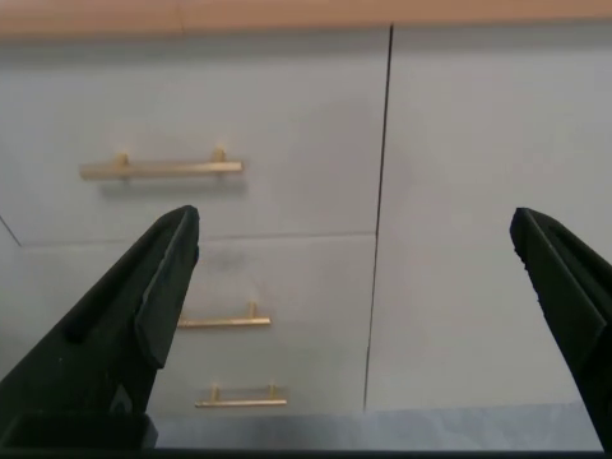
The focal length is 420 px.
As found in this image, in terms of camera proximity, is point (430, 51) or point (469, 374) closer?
point (430, 51)

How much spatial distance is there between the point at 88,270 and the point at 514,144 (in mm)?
478

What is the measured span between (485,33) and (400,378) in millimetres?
553

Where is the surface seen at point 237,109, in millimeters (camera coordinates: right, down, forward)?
(-57, -102, 354)

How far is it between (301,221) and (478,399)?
56.1 cm

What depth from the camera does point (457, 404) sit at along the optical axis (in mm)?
771

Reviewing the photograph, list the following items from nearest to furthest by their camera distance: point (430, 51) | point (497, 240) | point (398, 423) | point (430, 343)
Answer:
point (430, 51)
point (497, 240)
point (430, 343)
point (398, 423)

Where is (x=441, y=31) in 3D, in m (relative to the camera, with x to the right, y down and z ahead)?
(0.101, -0.148, 0.304)

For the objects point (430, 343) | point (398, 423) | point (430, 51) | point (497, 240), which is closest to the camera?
point (430, 51)

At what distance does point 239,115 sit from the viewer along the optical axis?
1.176ft

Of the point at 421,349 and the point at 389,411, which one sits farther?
the point at 389,411

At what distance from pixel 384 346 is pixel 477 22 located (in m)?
0.459

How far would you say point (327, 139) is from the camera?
1.227 ft

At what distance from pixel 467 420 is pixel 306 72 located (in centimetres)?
77.2

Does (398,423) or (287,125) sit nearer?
(287,125)

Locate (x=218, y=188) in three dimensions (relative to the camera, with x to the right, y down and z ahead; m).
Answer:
(-0.086, -0.041, 0.414)

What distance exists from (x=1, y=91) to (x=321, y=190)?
11.01 inches

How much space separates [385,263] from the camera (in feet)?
1.608

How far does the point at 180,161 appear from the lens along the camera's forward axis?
0.391 meters

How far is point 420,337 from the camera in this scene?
60.2 centimetres

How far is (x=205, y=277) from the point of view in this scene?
1.651 ft

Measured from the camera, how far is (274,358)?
0.636 meters

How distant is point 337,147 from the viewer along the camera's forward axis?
38.0 centimetres
